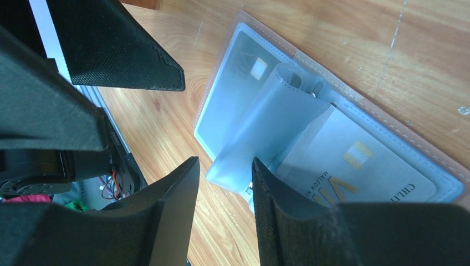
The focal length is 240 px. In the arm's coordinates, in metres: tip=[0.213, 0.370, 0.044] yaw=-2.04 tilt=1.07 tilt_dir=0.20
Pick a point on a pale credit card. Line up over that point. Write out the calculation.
Pale credit card: at (340, 167)
Where the gripper would land: (223, 163)
Error right in the picture ≈ 0.066 m
Error up in the picture ≈ 0.008 m
Picture right, in the arm's axes = (cos(yaw), sin(yaw)) = (cos(-2.04), sin(-2.04)) = (-0.452, -0.892)
Picture up, in the arm's axes = (-sin(yaw), cos(yaw)) = (0.892, -0.452)
Move = error right × picture right + error up × picture up = 0.066 × (-0.452, -0.892) + 0.008 × (0.892, -0.452) = (-0.023, -0.062) m
Goal = tip + move = (0.213, 0.370) + (-0.023, -0.062) = (0.190, 0.308) m
Distance to move = √((-0.023)² + (-0.062)²) = 0.066 m
Lined up to begin with (within 0.02 m)? 0.066 ≥ 0.02, so no
